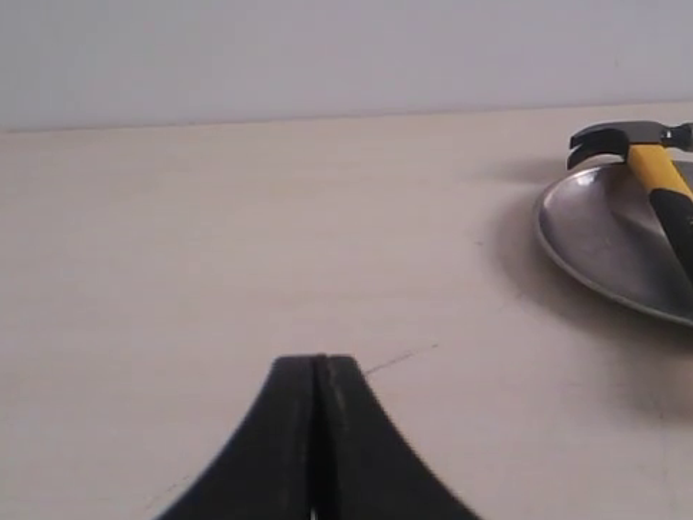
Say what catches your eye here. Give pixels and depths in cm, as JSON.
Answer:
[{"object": "plate", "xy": [602, 237], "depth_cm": 49.0}]

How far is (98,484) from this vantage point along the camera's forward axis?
340 millimetres

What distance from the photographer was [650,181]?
19.24 inches

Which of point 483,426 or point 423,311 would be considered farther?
point 423,311

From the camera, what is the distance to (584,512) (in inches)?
12.64

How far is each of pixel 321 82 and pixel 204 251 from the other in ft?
0.810

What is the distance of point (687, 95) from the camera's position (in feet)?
2.244

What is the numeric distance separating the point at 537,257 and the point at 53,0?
475 millimetres

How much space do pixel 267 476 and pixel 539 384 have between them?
326mm

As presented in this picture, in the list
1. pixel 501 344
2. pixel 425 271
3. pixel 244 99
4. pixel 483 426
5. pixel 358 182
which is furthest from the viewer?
pixel 244 99

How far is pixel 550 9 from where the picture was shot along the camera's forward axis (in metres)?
0.629

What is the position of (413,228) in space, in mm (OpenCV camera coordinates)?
(49, -23, 517)

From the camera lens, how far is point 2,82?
0.667m

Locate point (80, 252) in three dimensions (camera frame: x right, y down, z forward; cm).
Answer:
(-19.4, -0.5, 50.8)

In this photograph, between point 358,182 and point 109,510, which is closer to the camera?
point 109,510

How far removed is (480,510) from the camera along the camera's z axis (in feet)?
1.058

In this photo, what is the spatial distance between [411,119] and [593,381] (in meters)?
0.363

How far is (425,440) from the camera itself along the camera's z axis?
35.6 cm
